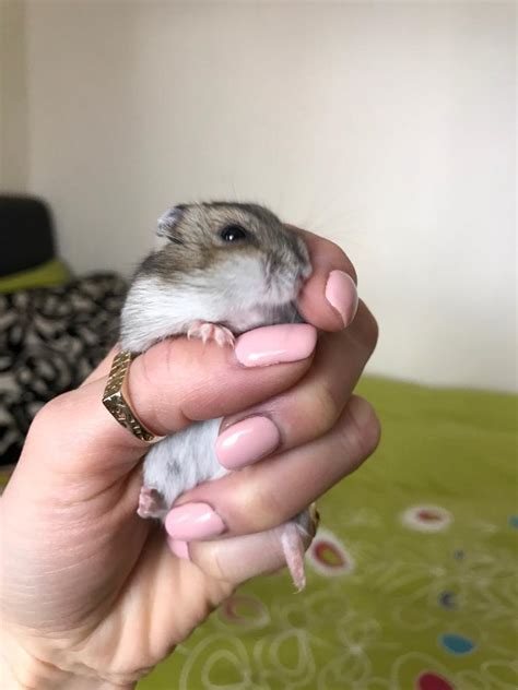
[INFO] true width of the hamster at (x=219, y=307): 4.1 centimeters
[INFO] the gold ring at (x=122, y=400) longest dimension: 1.9 centimeters
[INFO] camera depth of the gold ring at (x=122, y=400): 23.2 centimeters
